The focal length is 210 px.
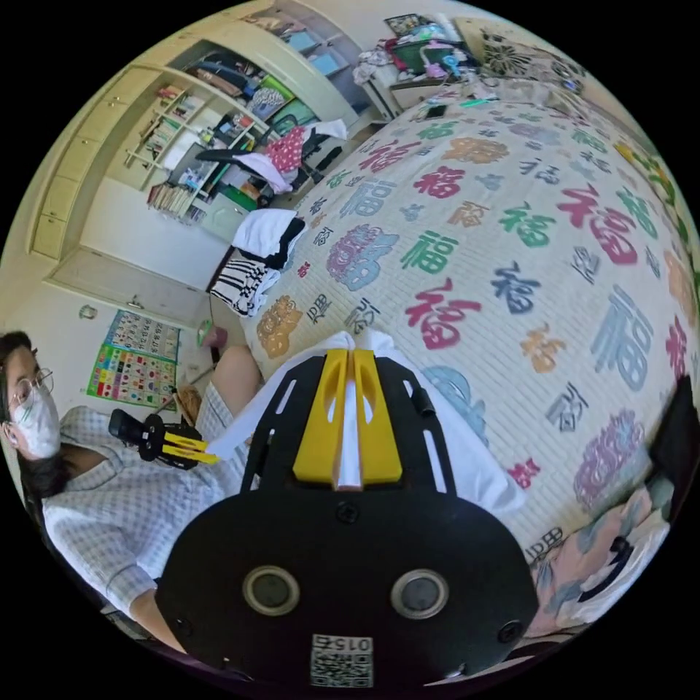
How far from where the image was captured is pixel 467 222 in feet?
1.11

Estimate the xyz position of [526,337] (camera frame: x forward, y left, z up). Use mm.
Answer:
(257, -278, 29)

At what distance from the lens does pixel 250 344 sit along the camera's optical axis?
2.152 feet

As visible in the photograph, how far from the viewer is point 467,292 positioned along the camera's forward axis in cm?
32.1

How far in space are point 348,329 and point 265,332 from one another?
0.32 m

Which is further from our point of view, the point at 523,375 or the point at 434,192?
the point at 434,192

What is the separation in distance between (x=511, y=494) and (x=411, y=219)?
23.13 inches

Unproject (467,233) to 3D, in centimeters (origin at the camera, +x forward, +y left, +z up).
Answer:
(33.6, -23.3, 24.7)

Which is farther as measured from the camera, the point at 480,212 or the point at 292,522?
the point at 480,212

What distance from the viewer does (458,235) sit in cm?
34.6

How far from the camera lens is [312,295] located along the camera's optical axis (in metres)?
0.55

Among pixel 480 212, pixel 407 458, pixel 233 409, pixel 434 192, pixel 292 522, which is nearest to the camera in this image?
pixel 292 522

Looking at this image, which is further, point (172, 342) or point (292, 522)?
point (172, 342)

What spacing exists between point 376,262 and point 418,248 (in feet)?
0.33

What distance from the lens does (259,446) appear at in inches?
2.59

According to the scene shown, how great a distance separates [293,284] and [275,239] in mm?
169

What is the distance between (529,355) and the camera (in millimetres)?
251

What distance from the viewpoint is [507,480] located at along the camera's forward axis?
0.23 m

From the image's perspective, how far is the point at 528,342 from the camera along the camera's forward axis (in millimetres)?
254

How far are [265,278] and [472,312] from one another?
2.071ft

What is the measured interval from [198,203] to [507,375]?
8.727 feet

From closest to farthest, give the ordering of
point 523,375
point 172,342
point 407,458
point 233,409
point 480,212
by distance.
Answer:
1. point 407,458
2. point 523,375
3. point 480,212
4. point 233,409
5. point 172,342

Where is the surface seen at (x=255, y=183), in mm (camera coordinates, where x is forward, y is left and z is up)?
(1727, 1114, 1993)
